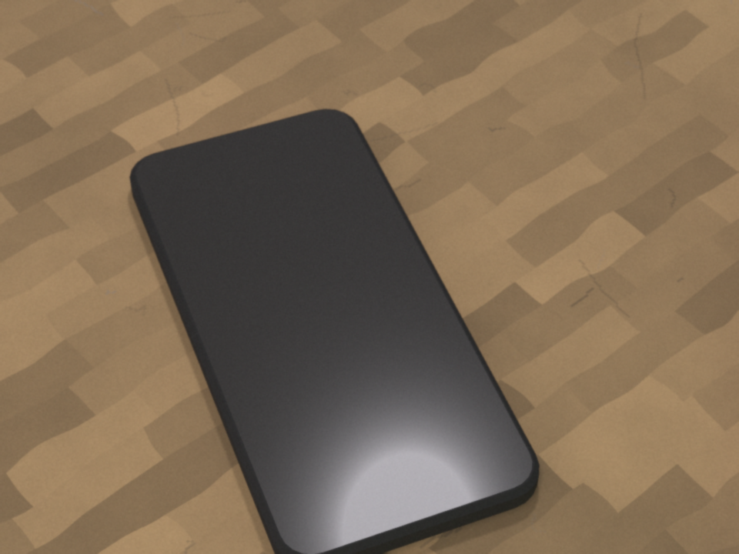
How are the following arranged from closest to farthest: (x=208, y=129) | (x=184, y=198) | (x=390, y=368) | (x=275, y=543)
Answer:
(x=275, y=543) → (x=390, y=368) → (x=184, y=198) → (x=208, y=129)

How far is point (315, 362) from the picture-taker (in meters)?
0.42

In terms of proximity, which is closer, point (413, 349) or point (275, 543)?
point (275, 543)

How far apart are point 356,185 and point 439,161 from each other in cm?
3.2

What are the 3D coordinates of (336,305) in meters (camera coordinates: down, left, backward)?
(0.008, 0.009, -0.430)

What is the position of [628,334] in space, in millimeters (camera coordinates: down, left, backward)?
(16, -72, -435)

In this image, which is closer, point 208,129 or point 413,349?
point 413,349

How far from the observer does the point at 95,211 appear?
1.517 feet

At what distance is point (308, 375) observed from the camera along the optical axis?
1.363 feet

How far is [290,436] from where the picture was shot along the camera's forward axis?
403 millimetres

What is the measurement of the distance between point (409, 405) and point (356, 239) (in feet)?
0.19

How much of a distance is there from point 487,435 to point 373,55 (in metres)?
0.15

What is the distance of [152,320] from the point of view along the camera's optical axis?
17.20 inches

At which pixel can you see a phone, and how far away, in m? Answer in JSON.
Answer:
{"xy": [329, 339], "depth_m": 0.423}

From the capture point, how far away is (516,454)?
1.313 ft

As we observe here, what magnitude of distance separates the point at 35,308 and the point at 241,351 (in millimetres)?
63

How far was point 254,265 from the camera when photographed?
43.9 cm

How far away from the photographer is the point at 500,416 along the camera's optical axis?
0.41 m
